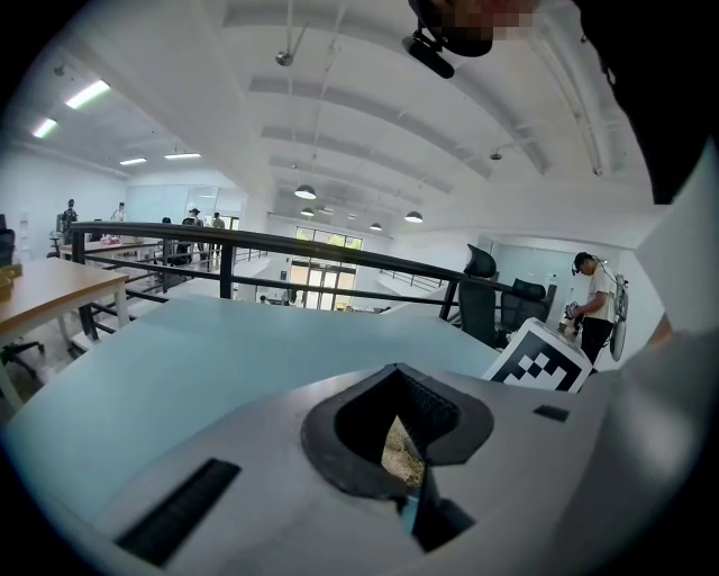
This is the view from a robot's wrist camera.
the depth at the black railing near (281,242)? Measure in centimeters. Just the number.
78.5
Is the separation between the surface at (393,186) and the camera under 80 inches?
nope
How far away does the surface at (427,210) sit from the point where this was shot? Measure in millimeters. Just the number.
5860
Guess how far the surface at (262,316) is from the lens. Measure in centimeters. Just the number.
53.1
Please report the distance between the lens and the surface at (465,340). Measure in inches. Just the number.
24.7
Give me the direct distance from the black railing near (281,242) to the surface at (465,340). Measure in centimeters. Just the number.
96.2
